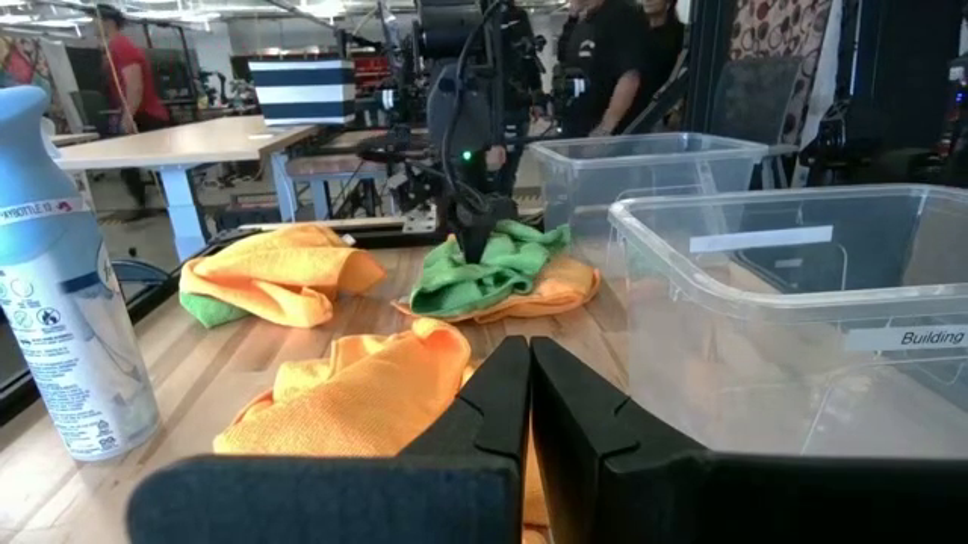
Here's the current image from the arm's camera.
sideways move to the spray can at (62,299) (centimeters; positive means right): -27.4
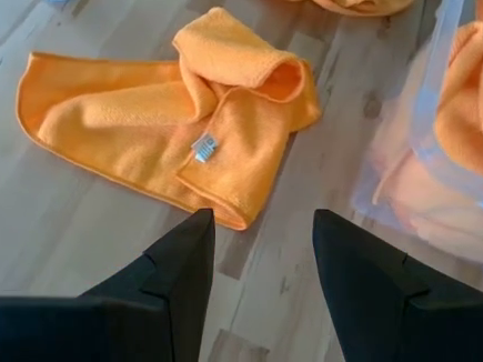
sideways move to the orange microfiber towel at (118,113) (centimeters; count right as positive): -11.8
